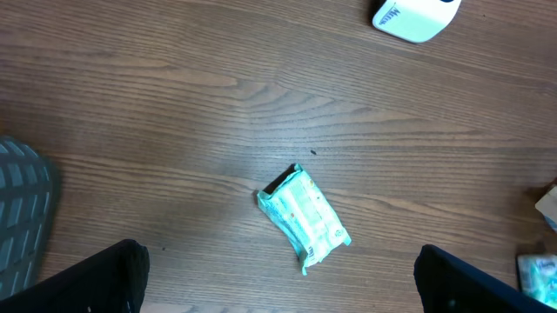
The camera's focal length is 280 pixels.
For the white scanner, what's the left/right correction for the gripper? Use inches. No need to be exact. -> The sideways correction needed to align the end effector with the white scanner is 7 in right.
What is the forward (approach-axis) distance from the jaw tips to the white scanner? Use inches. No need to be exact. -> Along the gripper's pointing direction, the white scanner lies ahead of the fingertips by 13 in.
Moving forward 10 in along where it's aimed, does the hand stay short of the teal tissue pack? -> no
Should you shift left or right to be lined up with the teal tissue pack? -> Relative to the gripper, the teal tissue pack is on the right.
